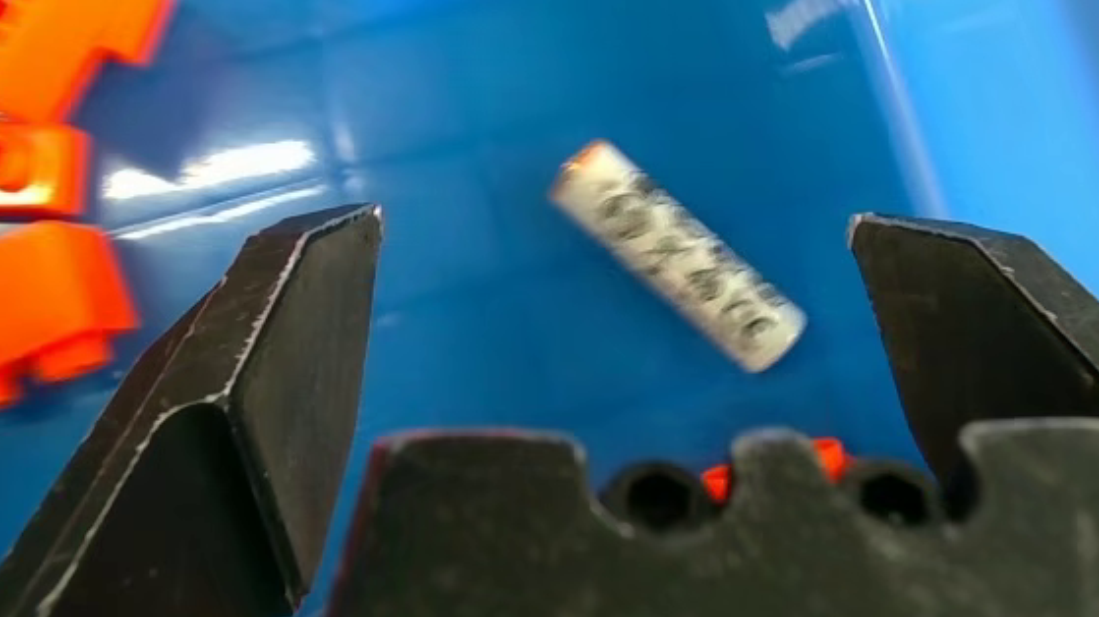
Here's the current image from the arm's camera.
1. Looking at the battery, how wide is it?
1.5 cm
